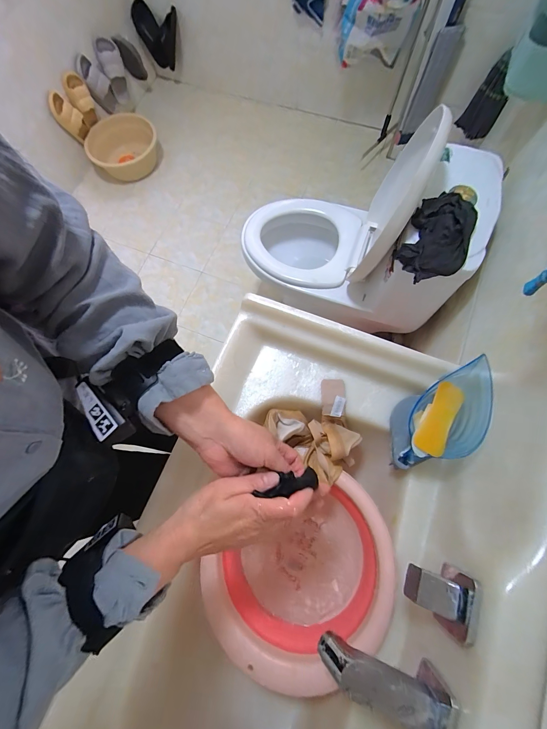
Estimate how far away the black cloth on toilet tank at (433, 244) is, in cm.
70.4
